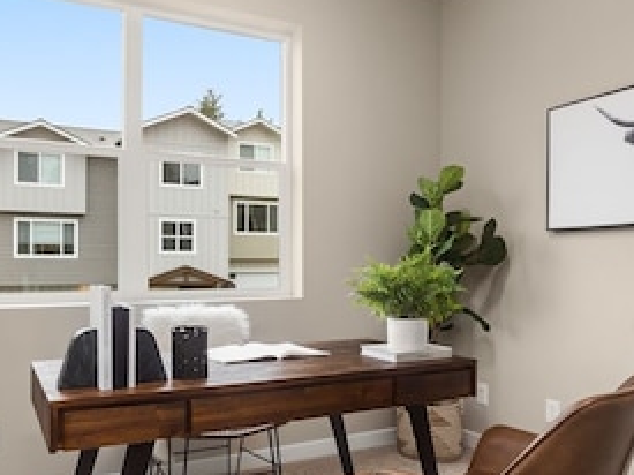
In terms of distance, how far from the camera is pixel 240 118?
3.51 m

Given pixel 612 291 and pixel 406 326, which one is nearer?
pixel 406 326

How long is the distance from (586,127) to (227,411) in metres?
2.47

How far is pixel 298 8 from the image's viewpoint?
12.0ft

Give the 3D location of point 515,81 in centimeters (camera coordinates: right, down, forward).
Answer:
(109, -85, 370)

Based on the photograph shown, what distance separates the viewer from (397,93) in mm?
4009

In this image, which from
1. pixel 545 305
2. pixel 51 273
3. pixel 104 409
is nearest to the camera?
pixel 104 409

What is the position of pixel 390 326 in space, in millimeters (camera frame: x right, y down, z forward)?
(255, 333, 2197)

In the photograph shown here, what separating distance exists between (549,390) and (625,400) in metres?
2.10

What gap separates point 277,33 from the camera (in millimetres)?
3678

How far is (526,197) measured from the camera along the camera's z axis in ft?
11.8

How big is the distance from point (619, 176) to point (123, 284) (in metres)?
2.48

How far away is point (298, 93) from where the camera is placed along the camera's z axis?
3641 mm

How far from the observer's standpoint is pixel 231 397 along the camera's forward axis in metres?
1.67

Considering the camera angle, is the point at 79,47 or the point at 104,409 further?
the point at 79,47

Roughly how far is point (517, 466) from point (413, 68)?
3.13 meters

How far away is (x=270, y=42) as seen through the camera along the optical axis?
12.1 feet

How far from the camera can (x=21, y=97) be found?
2858 millimetres

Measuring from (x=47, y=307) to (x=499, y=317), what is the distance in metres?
2.55

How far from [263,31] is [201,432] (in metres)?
2.64

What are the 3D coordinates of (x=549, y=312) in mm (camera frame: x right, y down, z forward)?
(1244, 433, 3413)

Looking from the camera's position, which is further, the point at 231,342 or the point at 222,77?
the point at 222,77

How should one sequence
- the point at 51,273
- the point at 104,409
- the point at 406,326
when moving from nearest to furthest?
1. the point at 104,409
2. the point at 406,326
3. the point at 51,273
